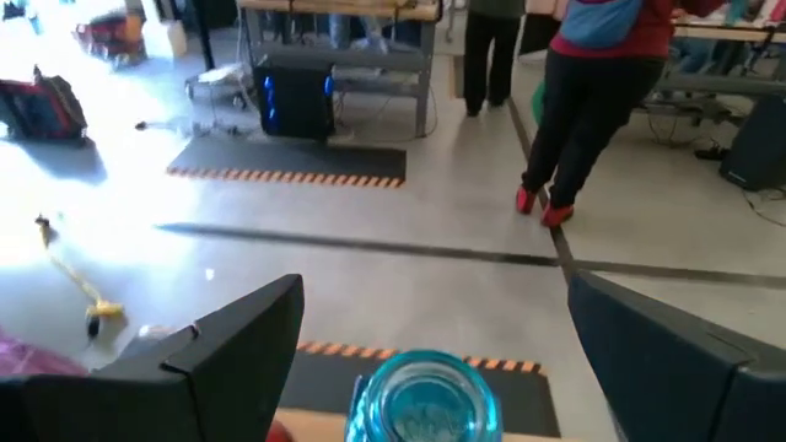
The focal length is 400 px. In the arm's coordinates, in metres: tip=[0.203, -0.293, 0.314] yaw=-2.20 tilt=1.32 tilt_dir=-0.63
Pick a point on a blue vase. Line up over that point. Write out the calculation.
Blue vase: at (424, 400)
Going straight down, the gripper lands at: (429, 393)
Gap right in the image ~ -0.002 m
Gap up in the image ~ -0.002 m
Image right, in the arm's axes = (cos(yaw), sin(yaw)) = (cos(-2.20), sin(-2.20)) = (-0.589, -0.808)
Image up, in the arm's axes = (-sin(yaw), cos(yaw)) = (0.808, -0.589)
Move = gap right * image right + gap up * image up = -0.002 * (-0.589, -0.808) + (-0.002) * (0.808, -0.589) = (0.000, 0.003) m
Goal = tip + move = (0.203, -0.293) + (0.000, 0.003) = (0.203, -0.290) m
Distance to move = sqrt(0.000**2 + 0.003**2) = 0.003 m
Lined up already (within 0.02 m)? 0.003 < 0.02, so yes
